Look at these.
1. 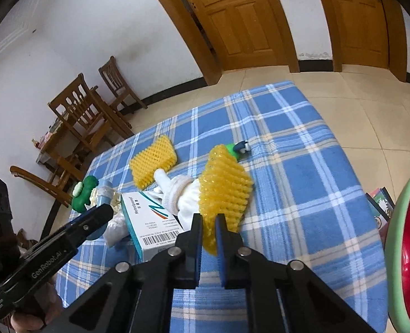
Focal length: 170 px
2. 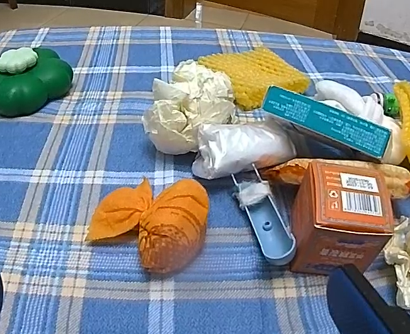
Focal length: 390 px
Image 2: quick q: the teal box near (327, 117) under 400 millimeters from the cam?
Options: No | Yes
Yes
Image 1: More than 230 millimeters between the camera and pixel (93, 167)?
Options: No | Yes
Yes
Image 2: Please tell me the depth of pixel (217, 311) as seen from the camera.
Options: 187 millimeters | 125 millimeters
187 millimeters
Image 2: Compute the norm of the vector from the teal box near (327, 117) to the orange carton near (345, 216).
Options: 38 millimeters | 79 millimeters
79 millimeters
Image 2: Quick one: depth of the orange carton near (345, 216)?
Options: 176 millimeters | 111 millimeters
176 millimeters
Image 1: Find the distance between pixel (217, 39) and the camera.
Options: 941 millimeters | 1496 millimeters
1496 millimeters
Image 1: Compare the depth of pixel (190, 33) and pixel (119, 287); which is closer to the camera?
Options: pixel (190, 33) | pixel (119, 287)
pixel (119, 287)
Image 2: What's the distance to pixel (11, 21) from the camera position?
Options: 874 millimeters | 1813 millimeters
1813 millimeters
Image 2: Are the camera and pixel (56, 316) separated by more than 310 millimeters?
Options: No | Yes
No
